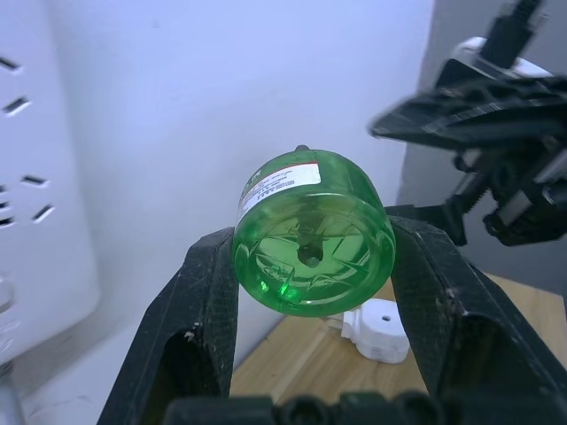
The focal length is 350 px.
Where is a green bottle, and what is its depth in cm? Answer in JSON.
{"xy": [315, 243], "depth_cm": 9.0}
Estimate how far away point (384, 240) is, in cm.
8.6
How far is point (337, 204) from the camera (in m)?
0.09
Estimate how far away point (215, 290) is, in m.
0.07
